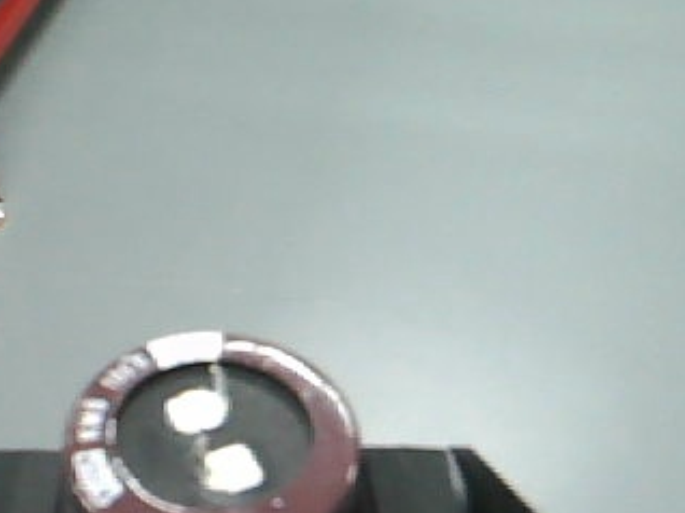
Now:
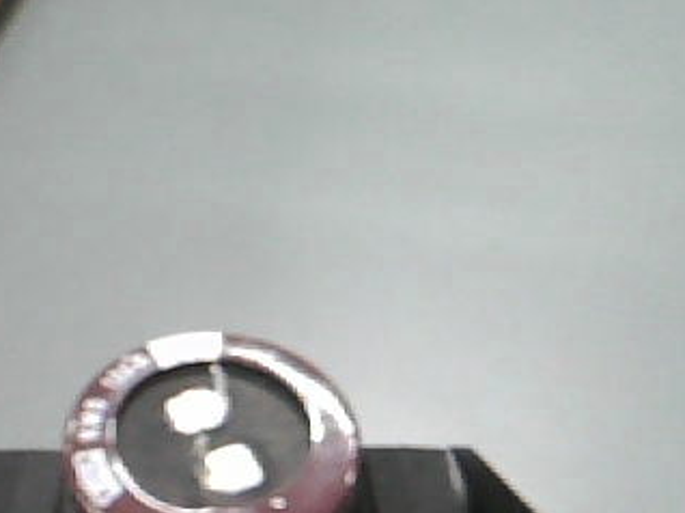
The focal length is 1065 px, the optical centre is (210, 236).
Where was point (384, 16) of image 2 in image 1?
out of view
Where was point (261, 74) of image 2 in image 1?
out of view
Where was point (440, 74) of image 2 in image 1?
[503, 2]
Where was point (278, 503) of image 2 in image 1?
moved
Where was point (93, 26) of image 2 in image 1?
out of view
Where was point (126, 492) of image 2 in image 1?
moved
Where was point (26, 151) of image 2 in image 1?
[119, 57]
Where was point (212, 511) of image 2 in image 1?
moved
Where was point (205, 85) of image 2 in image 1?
[284, 5]
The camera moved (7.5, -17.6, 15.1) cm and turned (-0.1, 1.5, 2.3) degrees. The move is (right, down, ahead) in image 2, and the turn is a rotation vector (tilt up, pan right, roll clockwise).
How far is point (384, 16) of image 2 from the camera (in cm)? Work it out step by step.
Same point in image 1: out of view, so can't triangulate
Depth ≈ 191.2 cm
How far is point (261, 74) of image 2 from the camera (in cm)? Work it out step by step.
Same point in image 1: out of view, so can't triangulate
Depth ≈ 182.3 cm
